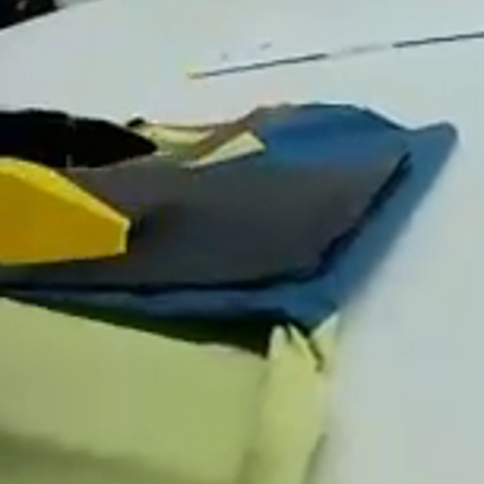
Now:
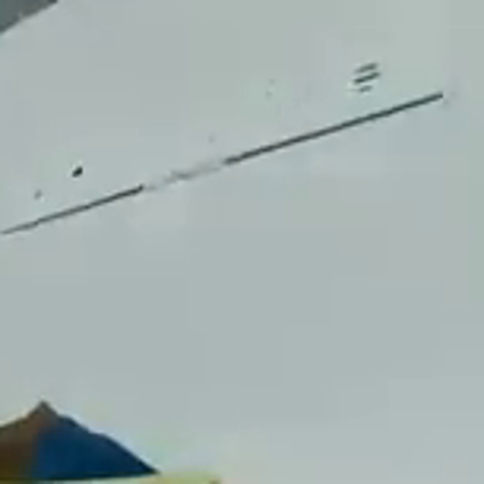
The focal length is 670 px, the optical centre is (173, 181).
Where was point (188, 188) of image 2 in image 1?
[366, 54]
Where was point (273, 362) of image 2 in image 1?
[445, 118]
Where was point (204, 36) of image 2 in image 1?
out of view
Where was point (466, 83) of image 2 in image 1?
out of view
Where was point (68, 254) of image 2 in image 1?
[260, 84]
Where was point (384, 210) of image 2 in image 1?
out of view
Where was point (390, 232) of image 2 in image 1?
out of view
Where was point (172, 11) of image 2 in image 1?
out of view
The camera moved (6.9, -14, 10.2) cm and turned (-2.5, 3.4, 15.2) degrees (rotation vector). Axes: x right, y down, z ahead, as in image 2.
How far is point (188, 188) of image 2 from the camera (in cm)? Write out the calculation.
Same point in image 1: (366, 54)
Lens distortion: too large to triangulate
Estimated depth ≈ 34.7 cm
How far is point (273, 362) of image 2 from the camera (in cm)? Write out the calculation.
Same point in image 1: (445, 118)
Lens distortion: too large to triangulate
Estimated depth ≈ 22.1 cm
